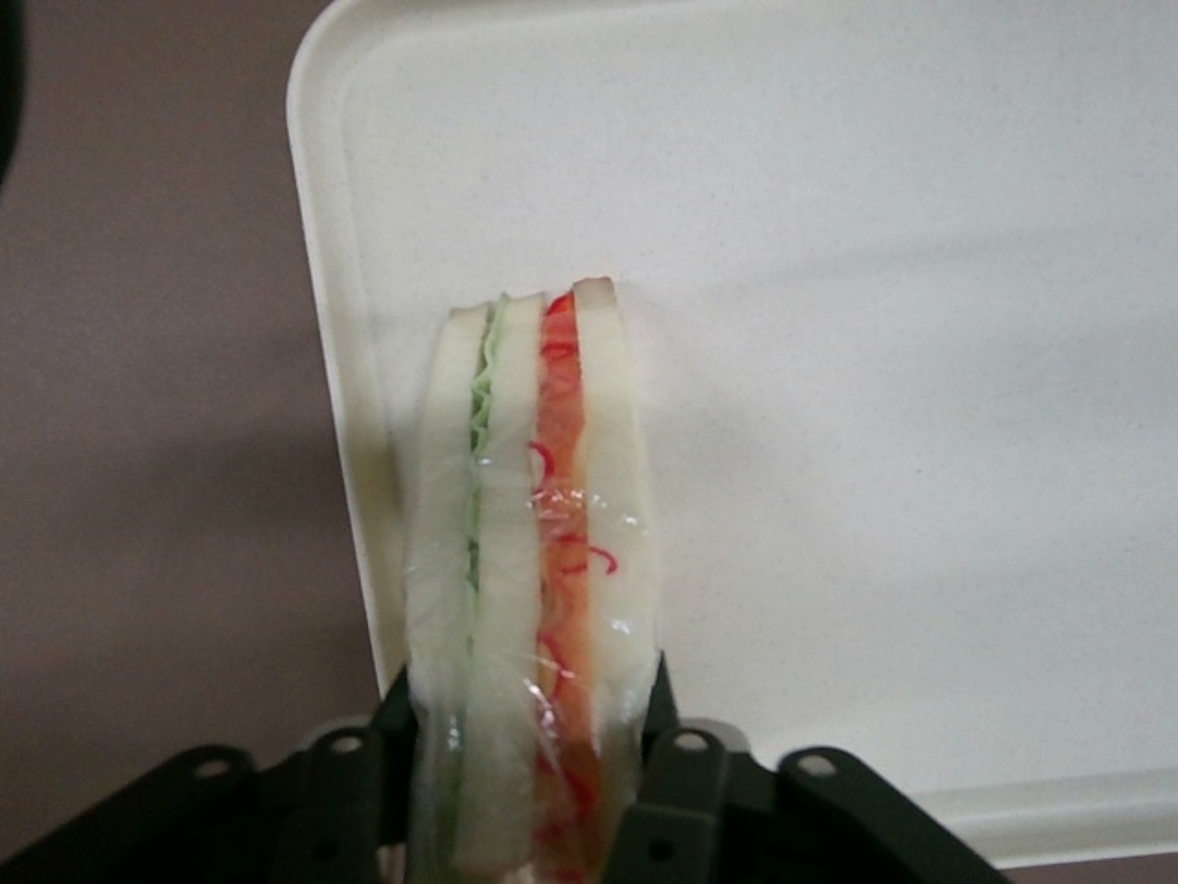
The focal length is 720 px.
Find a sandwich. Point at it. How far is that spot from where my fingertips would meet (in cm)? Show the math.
Where the fingertips would meet: at (541, 680), depth ≈ 16.3 cm
Sandwich: at (536, 590), depth ≈ 13.3 cm
Forward = object depth - fingertip depth = 13.3 - 16.3 = -3.0 cm
Right of the fingertips ≈ 0.1 cm
Down from the fingertips ≈ -2.7 cm
Straight-line distance = √(forward² + right² + down²) = √((-3.0)² + 0.1² + (-2.7)²) = 4.0 cm
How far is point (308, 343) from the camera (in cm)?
20.5
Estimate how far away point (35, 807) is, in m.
0.227
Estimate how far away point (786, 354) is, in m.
0.204
